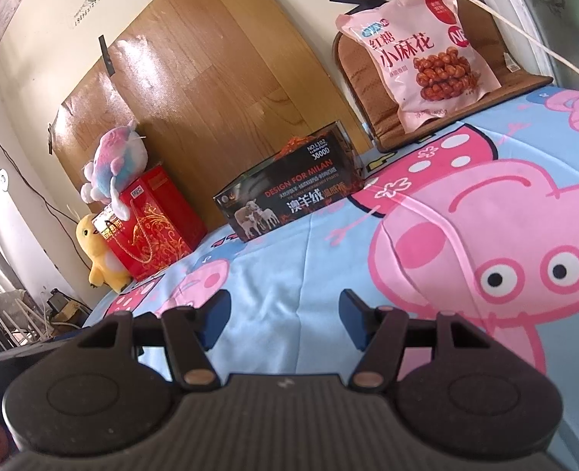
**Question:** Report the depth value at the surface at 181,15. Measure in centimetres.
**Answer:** Maybe 41.9 cm.

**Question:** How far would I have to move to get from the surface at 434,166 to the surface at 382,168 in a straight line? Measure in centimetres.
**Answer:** Approximately 9.4 cm.

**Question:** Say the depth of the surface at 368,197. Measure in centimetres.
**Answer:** About 30.9 cm from the camera.

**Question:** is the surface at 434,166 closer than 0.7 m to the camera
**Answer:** yes

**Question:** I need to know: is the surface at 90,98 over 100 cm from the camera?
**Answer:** no

